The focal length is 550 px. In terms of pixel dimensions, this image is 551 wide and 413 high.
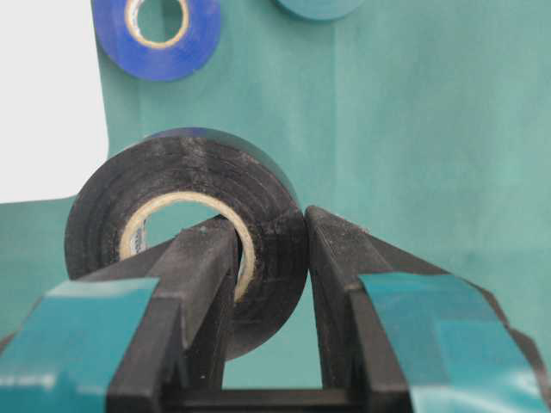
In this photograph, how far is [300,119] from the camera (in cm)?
35.4

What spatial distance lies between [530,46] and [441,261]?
0.497 feet

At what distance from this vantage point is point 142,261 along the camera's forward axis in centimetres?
11.0

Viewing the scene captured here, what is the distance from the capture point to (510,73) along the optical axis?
0.353 meters

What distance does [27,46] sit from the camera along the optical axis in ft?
1.110

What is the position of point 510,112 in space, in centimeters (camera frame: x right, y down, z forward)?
(15.9, -5.9, 35.7)

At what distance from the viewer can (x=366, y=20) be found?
0.345 meters

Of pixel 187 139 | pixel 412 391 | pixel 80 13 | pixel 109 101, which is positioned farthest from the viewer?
pixel 109 101

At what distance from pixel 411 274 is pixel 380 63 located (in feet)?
0.917

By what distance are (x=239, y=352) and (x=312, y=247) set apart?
0.038 metres

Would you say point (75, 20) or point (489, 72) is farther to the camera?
point (489, 72)

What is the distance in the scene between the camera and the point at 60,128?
1.139 ft

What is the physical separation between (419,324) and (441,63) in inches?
12.15

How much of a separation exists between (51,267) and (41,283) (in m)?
0.013

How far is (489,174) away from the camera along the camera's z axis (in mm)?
363

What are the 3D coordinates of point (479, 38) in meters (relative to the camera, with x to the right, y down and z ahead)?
(0.135, -0.105, 0.349)

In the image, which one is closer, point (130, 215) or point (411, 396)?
point (411, 396)

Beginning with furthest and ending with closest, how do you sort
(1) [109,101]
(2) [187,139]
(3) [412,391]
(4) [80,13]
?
(1) [109,101] → (4) [80,13] → (2) [187,139] → (3) [412,391]

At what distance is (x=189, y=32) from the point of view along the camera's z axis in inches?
12.83

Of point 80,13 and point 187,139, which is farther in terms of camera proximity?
point 80,13

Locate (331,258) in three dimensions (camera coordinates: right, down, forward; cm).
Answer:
(1.2, 1.1, 10.6)

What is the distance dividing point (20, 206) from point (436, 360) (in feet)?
1.123

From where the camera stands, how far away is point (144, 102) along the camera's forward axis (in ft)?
1.145
